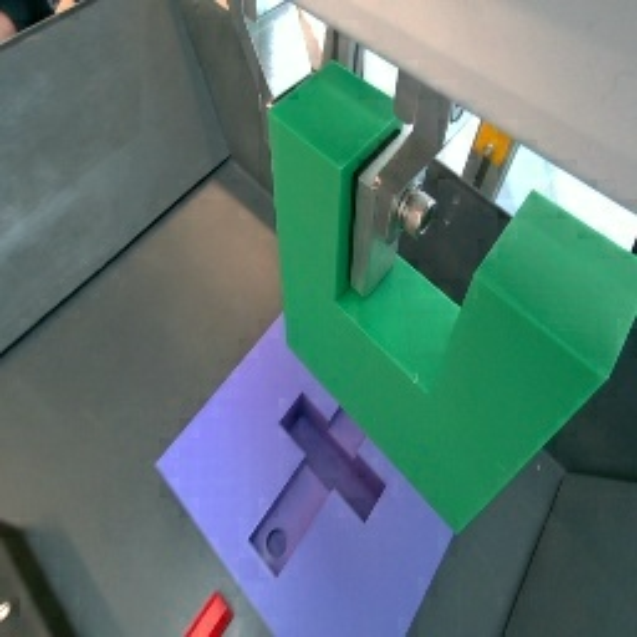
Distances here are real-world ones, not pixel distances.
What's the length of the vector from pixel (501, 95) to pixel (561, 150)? about 0.012 m
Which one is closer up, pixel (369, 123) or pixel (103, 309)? pixel (369, 123)
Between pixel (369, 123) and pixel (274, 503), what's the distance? about 0.292 m
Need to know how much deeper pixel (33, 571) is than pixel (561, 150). about 0.285 m
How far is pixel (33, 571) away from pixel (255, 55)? about 0.402 m
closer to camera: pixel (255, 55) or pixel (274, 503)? pixel (255, 55)
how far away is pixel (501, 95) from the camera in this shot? about 0.066 m
